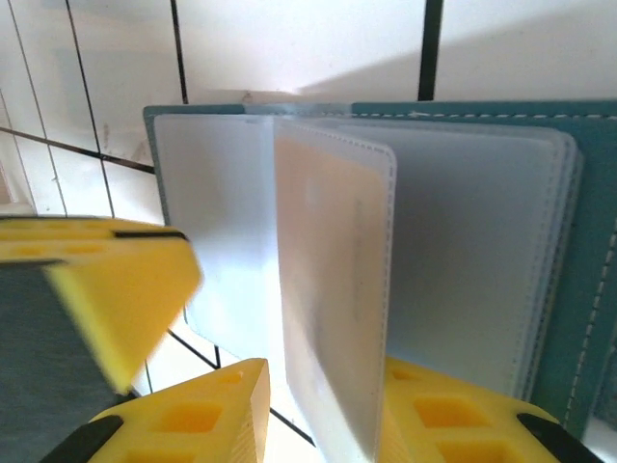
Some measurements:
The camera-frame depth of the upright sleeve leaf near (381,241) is 2.7 inches.
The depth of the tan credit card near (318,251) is 3.7 inches.
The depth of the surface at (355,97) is 3.8 inches.
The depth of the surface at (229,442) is 2.2 inches.
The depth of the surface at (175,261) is 4.2 inches.
